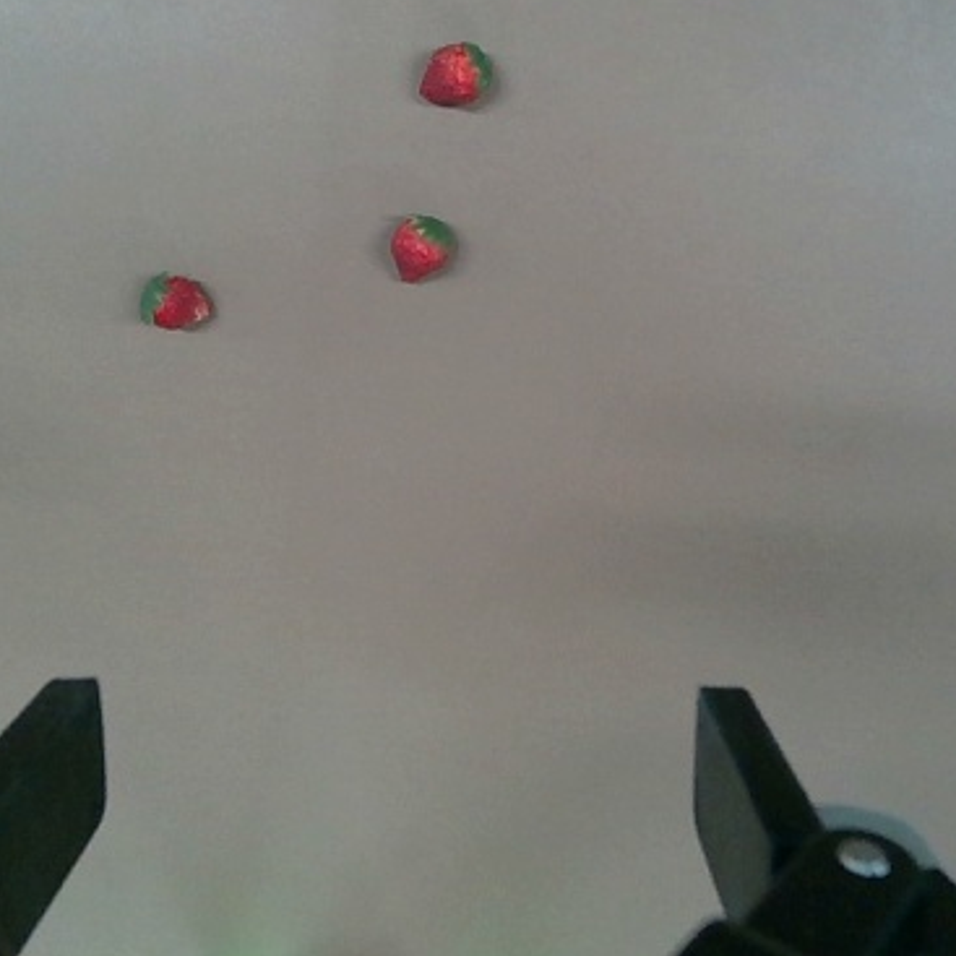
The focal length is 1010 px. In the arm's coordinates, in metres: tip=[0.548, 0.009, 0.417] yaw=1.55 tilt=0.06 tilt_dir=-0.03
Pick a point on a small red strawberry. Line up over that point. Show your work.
Small red strawberry: at (175, 300)
Spot straight below the gripper: (449, 313)
Offset right in the picture ≈ -0.150 m
Offset up in the picture ≈ 0.012 m
Picture right, in the arm's axes = (cos(yaw), sin(yaw)) = (cos(1.55), sin(1.55)) = (0.021, 1.000)
Picture up, in the arm's axes = (-sin(yaw), cos(yaw)) = (-1.000, 0.021)
Move = offset right · picture right + offset up · picture up = -0.150 · (0.021, 1.000) + 0.012 · (-1.000, 0.021) = (-0.015, -0.150) m
New position = tip + move = (0.548, 0.009) + (-0.015, -0.150) = (0.533, -0.141) m
Length of the move = √((-0.015)² + (-0.150)²) = 0.151 m
Already lined up (within 0.02 m)? 0.151 ≥ 0.02, so no
